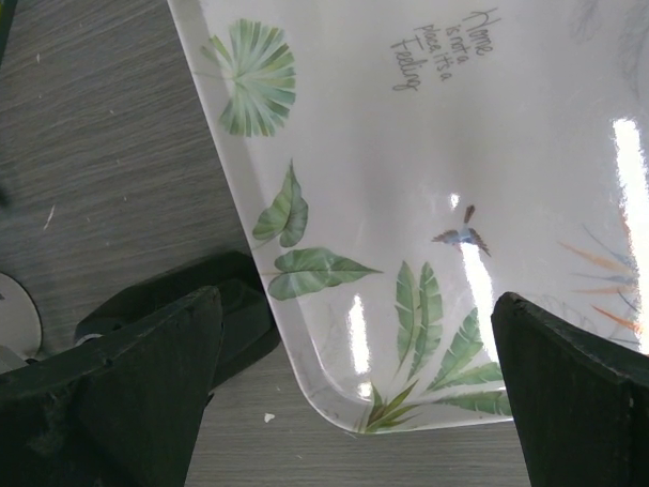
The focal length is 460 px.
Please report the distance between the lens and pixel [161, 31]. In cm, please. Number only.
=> 31.8
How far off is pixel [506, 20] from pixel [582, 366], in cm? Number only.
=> 20.5
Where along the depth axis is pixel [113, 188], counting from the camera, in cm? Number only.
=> 36.3
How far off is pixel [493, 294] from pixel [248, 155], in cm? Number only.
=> 17.6
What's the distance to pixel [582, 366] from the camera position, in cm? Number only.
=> 8.5
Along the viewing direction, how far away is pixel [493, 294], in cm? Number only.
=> 26.2
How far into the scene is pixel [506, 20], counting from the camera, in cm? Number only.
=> 22.9
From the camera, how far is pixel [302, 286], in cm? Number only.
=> 31.2
